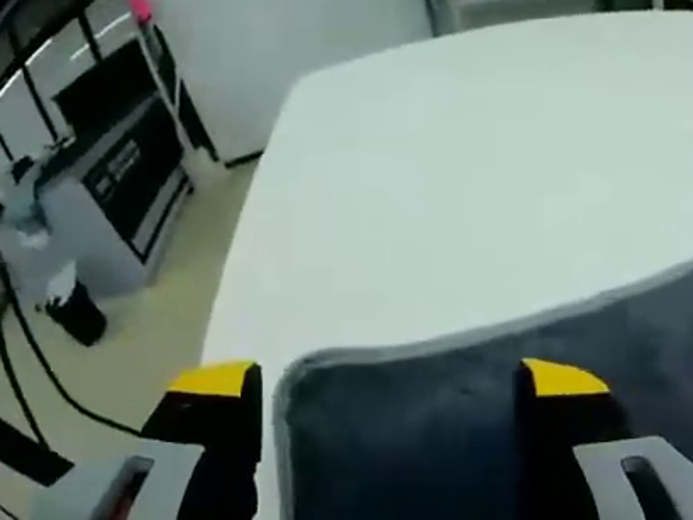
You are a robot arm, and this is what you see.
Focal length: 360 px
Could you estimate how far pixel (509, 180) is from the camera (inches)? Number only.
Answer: 10.4
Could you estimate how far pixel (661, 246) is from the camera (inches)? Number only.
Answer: 6.6
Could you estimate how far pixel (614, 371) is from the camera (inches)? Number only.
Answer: 4.9
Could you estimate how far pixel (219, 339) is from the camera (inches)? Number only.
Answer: 9.7
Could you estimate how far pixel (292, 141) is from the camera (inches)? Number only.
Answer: 18.0
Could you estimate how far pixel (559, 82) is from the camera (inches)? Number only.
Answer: 14.1
